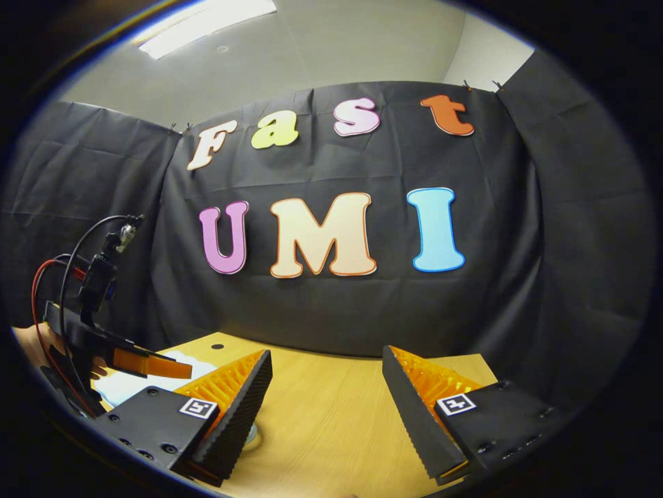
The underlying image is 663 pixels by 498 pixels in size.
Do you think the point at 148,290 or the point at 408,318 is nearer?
the point at 408,318

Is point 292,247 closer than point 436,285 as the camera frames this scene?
No

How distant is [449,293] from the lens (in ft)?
2.05

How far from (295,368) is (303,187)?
702 mm

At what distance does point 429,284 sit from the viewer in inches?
25.27

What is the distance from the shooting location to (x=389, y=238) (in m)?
0.69

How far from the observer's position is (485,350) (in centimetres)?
58.4

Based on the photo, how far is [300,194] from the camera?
76.6cm

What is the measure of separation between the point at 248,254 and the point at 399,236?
54.0 centimetres

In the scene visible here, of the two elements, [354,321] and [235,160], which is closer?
[354,321]

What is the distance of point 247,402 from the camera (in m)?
0.08

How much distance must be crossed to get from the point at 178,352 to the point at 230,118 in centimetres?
130.6

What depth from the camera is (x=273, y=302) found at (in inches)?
29.57

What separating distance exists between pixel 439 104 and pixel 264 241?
3.266ft

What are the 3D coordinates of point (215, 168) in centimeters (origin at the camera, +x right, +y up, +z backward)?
(-54.4, 43.4, -87.5)

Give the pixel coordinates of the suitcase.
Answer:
(128, 384)

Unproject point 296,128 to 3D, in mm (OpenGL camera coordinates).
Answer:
(-147, 585, -814)

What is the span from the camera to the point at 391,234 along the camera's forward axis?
68.9 centimetres
